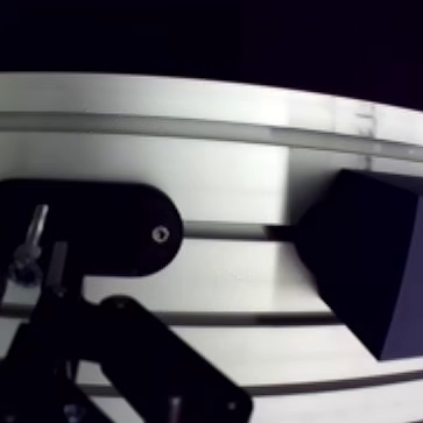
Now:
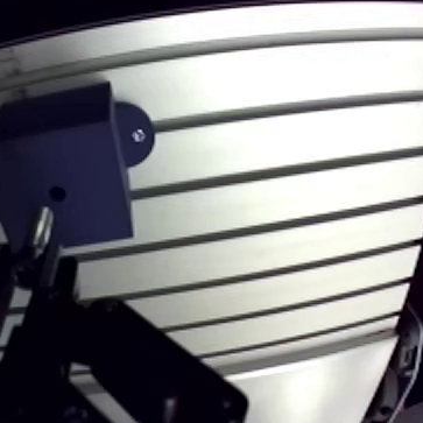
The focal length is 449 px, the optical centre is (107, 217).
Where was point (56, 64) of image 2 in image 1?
[405, 142]
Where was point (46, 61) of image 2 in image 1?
[399, 134]
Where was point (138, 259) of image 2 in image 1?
[378, 390]
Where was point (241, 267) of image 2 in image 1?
out of view
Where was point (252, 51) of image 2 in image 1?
out of view
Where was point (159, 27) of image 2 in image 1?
out of view
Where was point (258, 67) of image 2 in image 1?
out of view
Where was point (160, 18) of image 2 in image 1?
out of view
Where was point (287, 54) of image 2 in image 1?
out of view
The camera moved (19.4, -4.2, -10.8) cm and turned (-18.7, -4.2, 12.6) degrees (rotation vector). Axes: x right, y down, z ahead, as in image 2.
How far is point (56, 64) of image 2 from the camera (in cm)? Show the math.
Match in image 1: (405, 142)
Lens distortion: too large to triangulate
Estimated depth ≈ 27.3 cm
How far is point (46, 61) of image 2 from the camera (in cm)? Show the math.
Match in image 1: (399, 134)
Lens distortion: too large to triangulate
Estimated depth ≈ 27.1 cm
